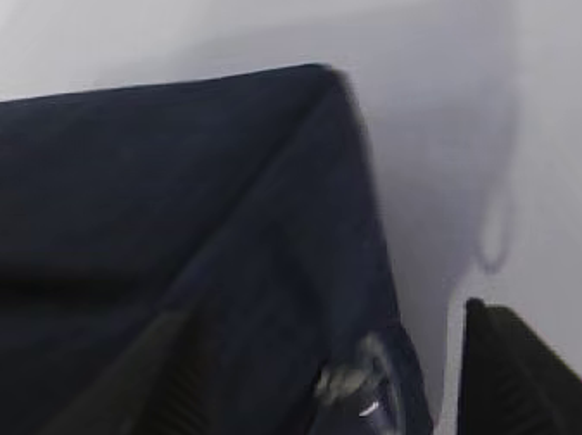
The range from the camera to pixel <522, 411> is 9 cm.
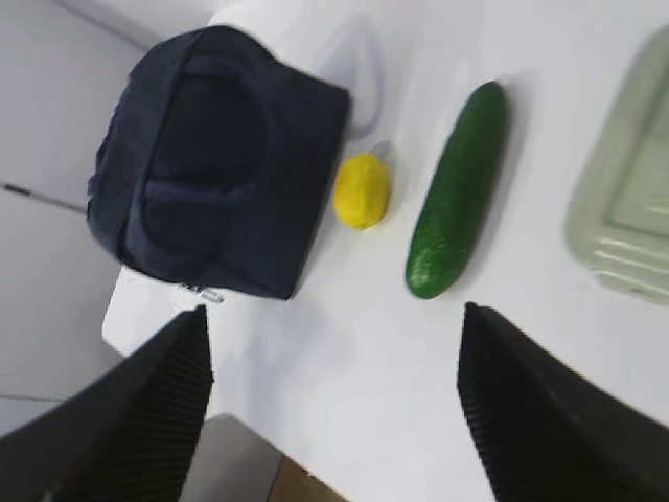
The range from the camera to pixel <70, 306> is 113 cm.
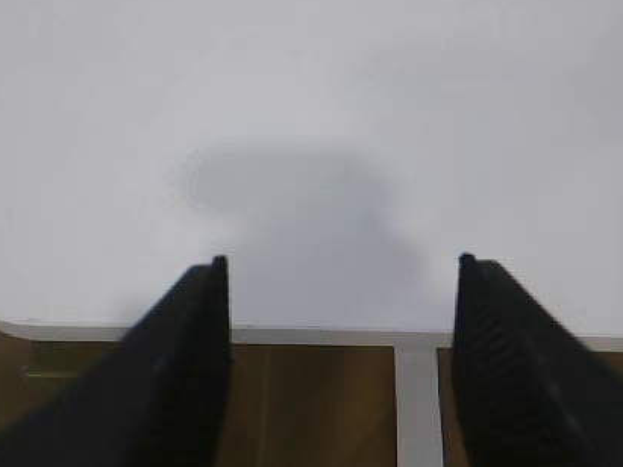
The range from the camera to pixel <88, 38> is 43 cm.
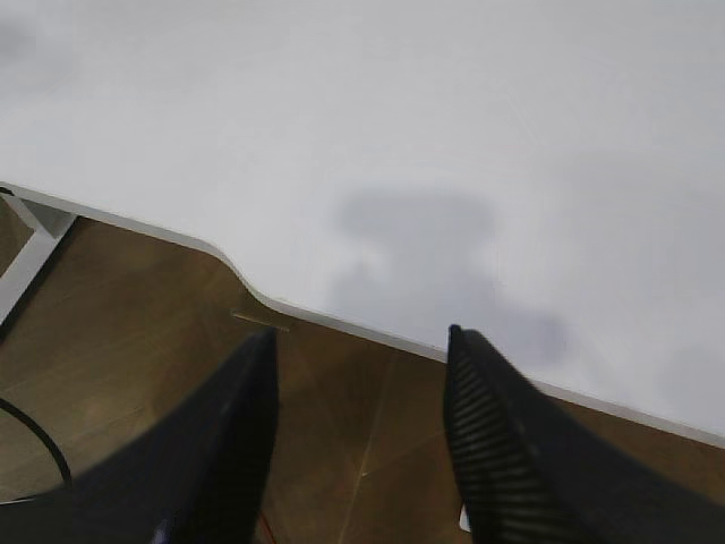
The range from the camera to pixel <583, 504> is 6 cm.
